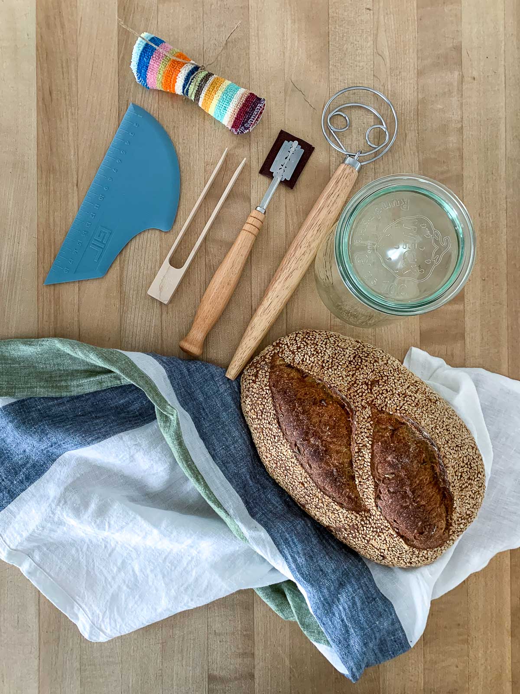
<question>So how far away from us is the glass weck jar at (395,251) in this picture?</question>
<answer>55.0 centimetres from the camera.</answer>
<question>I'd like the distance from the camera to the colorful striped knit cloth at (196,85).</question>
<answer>Around 60.5 centimetres.</answer>
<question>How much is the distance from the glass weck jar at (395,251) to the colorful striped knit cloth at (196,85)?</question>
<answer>They're about 24.7 centimetres apart.</answer>
